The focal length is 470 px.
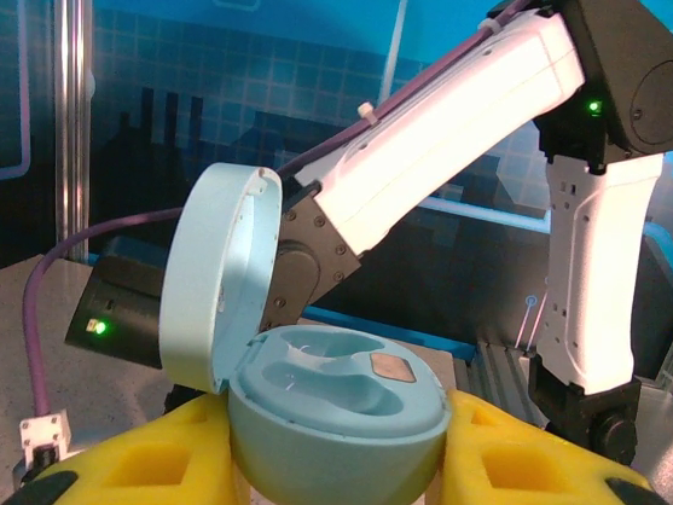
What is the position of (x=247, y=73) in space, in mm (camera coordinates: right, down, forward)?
(-137, -274, 715)

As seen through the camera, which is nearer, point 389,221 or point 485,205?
point 389,221

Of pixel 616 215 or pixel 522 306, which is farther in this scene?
pixel 522 306

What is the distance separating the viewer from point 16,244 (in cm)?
73.4

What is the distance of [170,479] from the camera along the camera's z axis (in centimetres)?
6.9

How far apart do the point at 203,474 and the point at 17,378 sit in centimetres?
54.0

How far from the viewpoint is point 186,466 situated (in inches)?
2.71

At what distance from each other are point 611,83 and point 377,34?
460 mm

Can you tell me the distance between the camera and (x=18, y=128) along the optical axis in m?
0.69

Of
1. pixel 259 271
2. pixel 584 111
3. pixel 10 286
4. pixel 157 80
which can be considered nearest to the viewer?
pixel 259 271

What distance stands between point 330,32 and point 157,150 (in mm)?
339

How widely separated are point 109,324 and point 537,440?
0.25m

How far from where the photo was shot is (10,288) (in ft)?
2.17

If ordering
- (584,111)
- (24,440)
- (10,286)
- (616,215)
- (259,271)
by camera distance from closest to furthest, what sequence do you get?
1. (259,271)
2. (24,440)
3. (584,111)
4. (616,215)
5. (10,286)

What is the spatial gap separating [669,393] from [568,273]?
51.4cm

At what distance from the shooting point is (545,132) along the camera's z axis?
1.161ft

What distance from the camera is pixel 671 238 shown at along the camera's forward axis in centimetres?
68.0

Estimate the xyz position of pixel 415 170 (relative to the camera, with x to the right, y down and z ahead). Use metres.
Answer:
(0.047, -0.049, 0.282)

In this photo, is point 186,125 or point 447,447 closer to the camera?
point 447,447

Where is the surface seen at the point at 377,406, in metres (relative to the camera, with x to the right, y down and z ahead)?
(0.007, 0.025, 0.075)

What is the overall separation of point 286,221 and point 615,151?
0.22 metres

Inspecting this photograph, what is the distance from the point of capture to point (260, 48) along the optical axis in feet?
2.30

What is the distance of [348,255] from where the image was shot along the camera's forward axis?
0.923ft
